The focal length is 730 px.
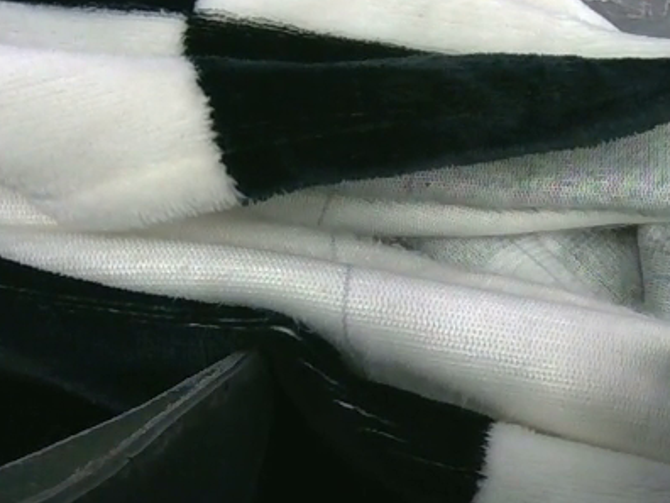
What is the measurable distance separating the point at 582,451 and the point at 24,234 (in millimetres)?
120

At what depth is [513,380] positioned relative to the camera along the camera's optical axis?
0.443 feet

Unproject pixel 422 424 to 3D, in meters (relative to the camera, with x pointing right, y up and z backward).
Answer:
(0.017, -0.034, -0.141)

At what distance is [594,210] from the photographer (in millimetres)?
179

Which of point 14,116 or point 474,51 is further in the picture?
point 474,51

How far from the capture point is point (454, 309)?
0.140 m

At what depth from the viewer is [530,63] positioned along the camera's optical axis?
16.1 centimetres

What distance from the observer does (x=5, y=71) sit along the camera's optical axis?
140 mm

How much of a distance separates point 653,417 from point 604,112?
0.230 ft

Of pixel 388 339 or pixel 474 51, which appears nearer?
pixel 388 339

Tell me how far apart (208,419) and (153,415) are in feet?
0.034

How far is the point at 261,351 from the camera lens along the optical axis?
0.147 meters

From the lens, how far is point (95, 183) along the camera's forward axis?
0.465ft

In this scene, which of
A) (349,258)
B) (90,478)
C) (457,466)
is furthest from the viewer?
(349,258)

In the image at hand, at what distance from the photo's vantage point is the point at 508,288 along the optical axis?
0.486ft

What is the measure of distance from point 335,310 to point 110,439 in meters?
0.053

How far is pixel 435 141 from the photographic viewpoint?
0.146 meters

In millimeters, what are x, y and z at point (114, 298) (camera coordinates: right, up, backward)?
(-43, -10, -157)

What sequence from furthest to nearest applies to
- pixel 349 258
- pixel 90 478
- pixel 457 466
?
pixel 349 258 → pixel 457 466 → pixel 90 478

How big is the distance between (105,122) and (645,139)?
120 millimetres

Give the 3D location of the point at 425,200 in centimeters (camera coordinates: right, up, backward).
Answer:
(2.3, 1.3, -18.2)

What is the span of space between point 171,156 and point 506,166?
79 millimetres
